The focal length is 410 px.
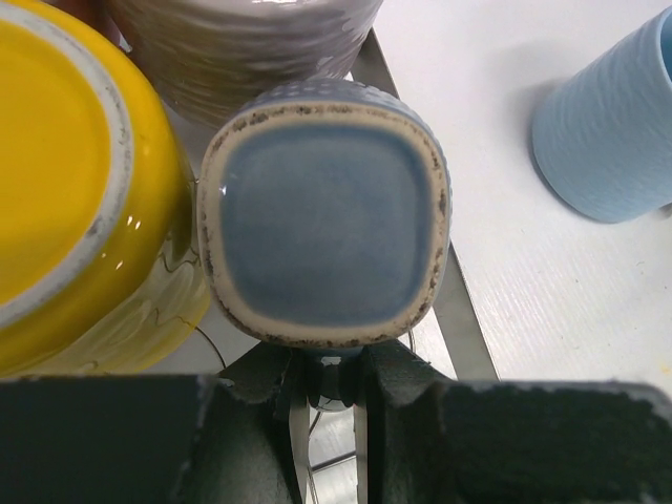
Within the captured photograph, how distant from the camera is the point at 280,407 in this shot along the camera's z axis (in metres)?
0.069

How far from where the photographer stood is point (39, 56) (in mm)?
79

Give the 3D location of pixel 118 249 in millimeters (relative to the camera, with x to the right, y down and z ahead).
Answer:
(-41, -1, 77)

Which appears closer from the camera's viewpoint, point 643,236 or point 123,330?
point 123,330

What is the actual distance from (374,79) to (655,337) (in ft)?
0.794

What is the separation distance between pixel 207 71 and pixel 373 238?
88 millimetres

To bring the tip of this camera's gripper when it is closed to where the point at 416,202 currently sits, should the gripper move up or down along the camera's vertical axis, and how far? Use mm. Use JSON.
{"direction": "up", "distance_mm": 28}

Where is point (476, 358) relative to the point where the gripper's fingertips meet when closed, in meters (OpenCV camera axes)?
(0.077, 0.038, 0.077)

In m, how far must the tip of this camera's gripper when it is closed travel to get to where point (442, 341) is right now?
0.099

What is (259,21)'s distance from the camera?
0.104 meters

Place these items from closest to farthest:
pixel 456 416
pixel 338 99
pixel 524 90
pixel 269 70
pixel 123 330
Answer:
pixel 456 416 < pixel 338 99 < pixel 123 330 < pixel 269 70 < pixel 524 90

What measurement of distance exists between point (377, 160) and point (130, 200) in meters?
0.047

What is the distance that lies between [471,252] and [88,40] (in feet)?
0.691

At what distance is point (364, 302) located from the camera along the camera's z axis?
0.247 ft

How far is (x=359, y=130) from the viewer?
0.068 m

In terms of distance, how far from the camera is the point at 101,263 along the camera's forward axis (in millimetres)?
75

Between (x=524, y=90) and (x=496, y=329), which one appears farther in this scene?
(x=524, y=90)

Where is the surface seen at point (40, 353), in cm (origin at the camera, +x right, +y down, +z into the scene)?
(-5.4, 1.8, 7.5)

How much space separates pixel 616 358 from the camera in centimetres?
24.7

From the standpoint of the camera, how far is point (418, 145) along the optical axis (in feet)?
0.230

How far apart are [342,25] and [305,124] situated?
0.067 m

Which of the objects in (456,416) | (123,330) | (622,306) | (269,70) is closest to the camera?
(456,416)

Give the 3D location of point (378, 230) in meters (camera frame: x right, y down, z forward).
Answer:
(0.007, -0.004, 0.072)

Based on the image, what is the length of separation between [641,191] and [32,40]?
11.05 inches

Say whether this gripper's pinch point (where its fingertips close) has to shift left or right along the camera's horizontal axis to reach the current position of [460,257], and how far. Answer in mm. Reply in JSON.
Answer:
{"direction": "right", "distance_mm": 72}

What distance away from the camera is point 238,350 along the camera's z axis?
19.8 cm

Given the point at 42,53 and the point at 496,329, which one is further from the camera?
the point at 496,329
